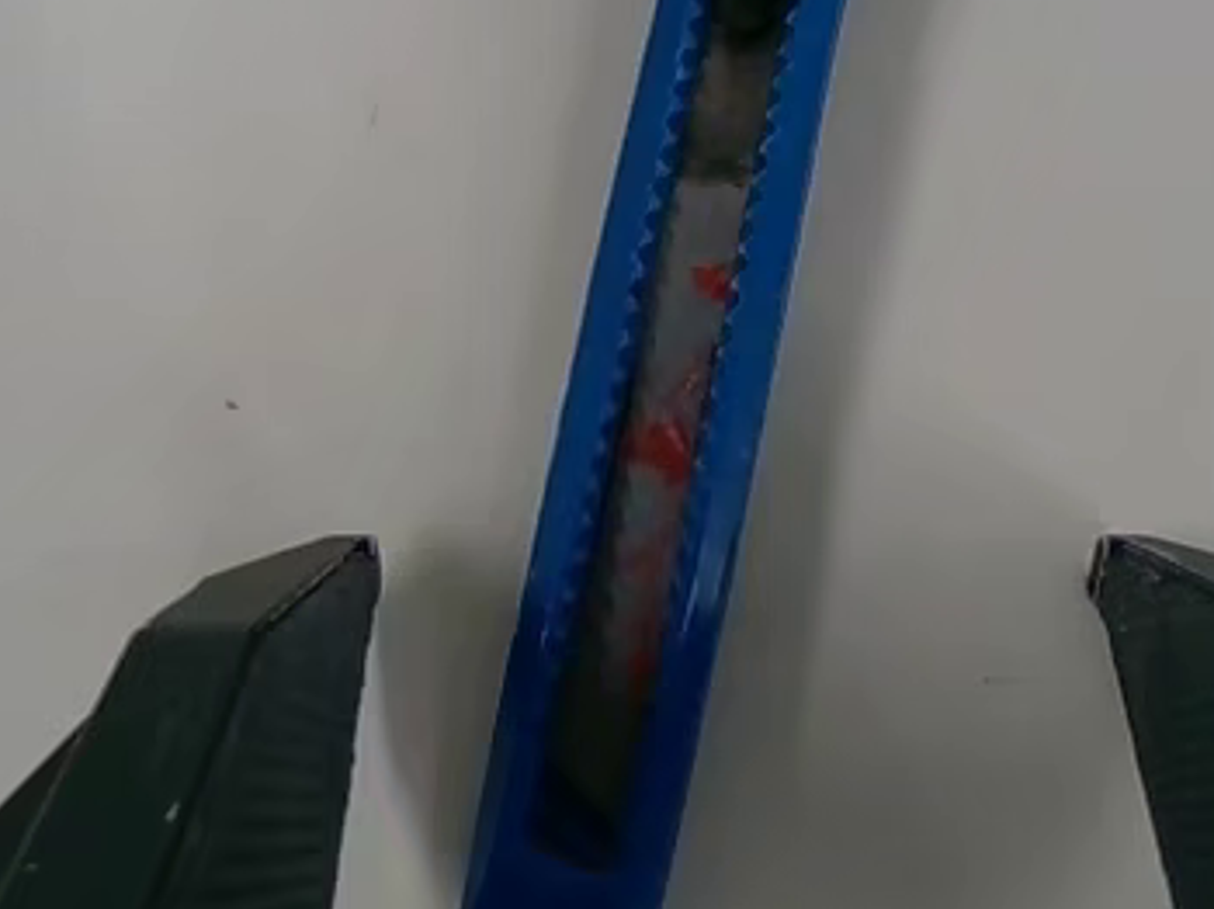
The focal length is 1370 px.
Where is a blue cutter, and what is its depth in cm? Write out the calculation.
Position in the image: (688, 345)
Endpoints: (584, 313), (777, 354)
Size in the image = √((777 - 584)² + (354 - 313)²) = 197 px
Physical size ≈ 1.5 cm
Distance from the camera = focal length · physical size / size in the image = 1370 · 1.5 / 197 = 10.4 cm
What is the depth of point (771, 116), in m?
0.101
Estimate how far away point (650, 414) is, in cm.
10.2
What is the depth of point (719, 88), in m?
0.104
